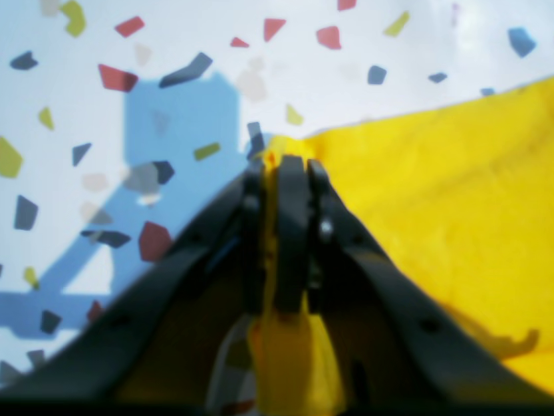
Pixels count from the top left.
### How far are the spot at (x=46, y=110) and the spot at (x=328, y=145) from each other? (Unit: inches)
4.0

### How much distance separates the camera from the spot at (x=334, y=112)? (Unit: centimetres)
12.2

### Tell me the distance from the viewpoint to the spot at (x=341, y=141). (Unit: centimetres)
11.9

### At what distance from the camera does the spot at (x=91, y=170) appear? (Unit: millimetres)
129

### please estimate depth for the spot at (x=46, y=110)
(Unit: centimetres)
13.0

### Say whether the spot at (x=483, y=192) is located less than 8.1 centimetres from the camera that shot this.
no

